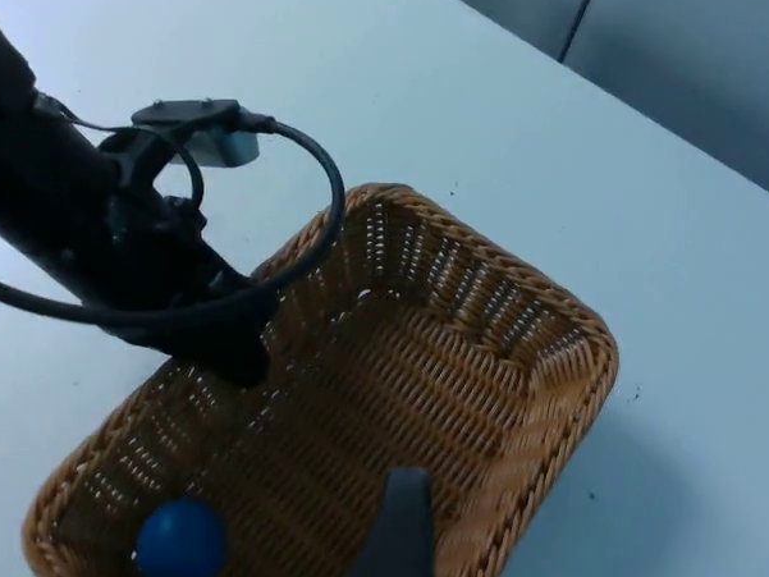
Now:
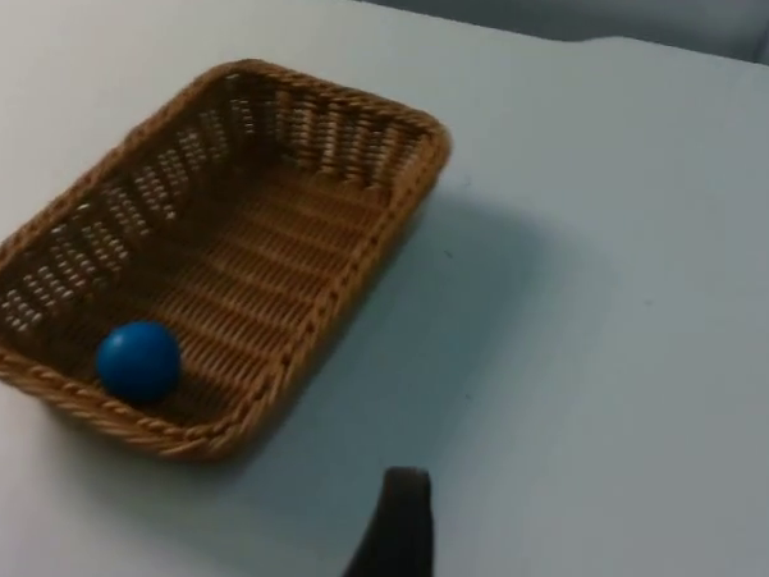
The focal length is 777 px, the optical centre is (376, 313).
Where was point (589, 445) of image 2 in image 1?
out of view
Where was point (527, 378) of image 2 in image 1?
out of view
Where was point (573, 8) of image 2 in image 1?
out of view
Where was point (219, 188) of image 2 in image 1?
[337, 324]
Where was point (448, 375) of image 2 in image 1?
out of view
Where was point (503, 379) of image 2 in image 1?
out of view
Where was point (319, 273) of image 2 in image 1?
[431, 473]
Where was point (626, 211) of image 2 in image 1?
out of view
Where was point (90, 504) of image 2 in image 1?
out of view
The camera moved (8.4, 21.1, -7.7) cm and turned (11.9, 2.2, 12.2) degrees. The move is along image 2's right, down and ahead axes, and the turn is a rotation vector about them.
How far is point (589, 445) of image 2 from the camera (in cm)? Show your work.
Match in image 1: out of view, so can't triangulate
Depth by eye ≈ 44.7 cm
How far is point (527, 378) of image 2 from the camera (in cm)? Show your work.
Match in image 1: out of view, so can't triangulate
Depth by eye ≈ 47.7 cm
